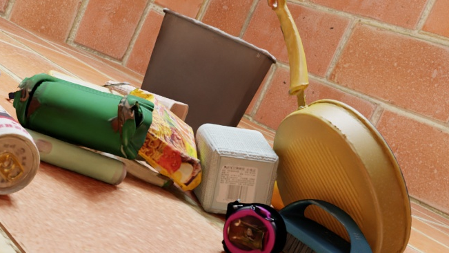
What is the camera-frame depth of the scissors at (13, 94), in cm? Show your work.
Opposite edges: (8, 99), (102, 90)
Real size across the line of sight: about 12.9 cm
Size in pixels = sqrt((102 - 8)^2 + (99 - 90)^2) = 94 px
Focal length: about 630 px
Distance = focal length * real size / size in pixels = 630 * 12.9 / 94 = 86.5 cm
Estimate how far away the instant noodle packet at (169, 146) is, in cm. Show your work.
Opposite edges: (134, 88), (192, 189)
Real size across the line of sight: about 14.2 cm
Size in pixels = sqrt((192 - 134)^2 + (189 - 88)^2) = 116 px
Distance = focal length * real size / size in pixels = 630 * 14.2 / 116 = 77.1 cm
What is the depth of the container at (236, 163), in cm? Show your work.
Opposite edges: (223, 125), (223, 214)
Real size across the line of sight: about 10.8 cm
Size in pixels = 214 - 125 = 89 px
Distance = focal length * real size / size in pixels = 630 * 10.8 / 89 = 76.4 cm
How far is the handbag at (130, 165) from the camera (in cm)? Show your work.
Opposite edges: (48, 71), (170, 184)
Real size across the line of sight: about 20.5 cm
Size in pixels = sqrt((170 - 48)^2 + (184 - 71)^2) = 166 px
Distance = focal length * real size / size in pixels = 630 * 20.5 / 166 = 77.8 cm
